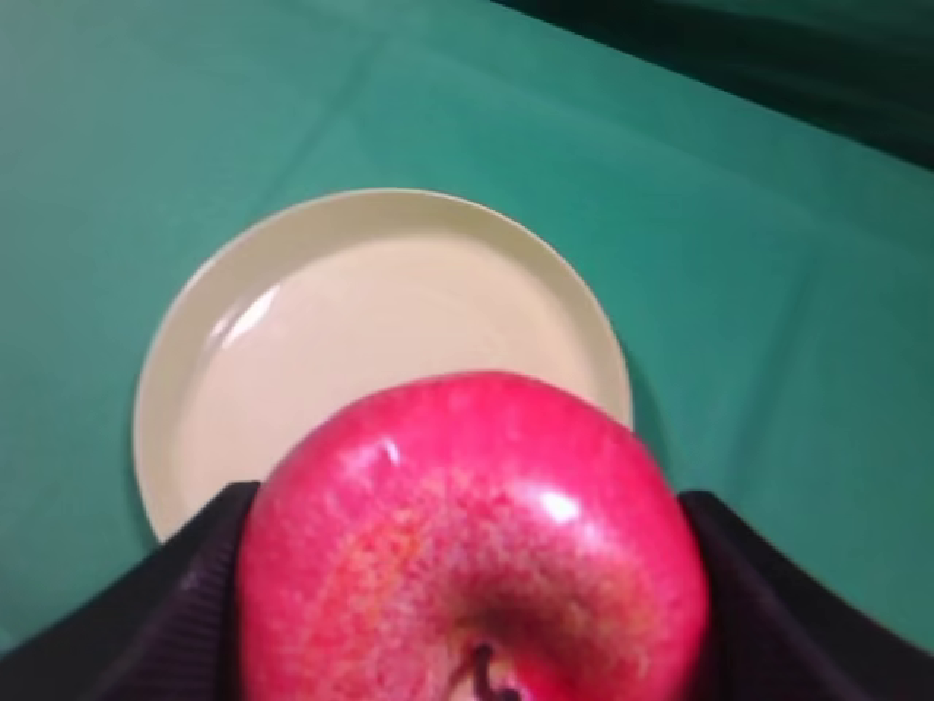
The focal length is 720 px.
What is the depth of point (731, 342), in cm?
29.7
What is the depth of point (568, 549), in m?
0.085
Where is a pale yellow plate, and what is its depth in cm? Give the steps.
Location: (365, 322)
Edges: (135, 395), (585, 285)
Span in the image = √((585 - 135)² + (395 - 285)²) = 463 px
Real span ≈ 17.8 cm
Depth = focal length × real span / span in the image = 720 × 17.8 / 463 = 27.7 cm
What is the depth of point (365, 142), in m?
0.347
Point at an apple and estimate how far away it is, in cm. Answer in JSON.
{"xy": [467, 541], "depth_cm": 8.5}
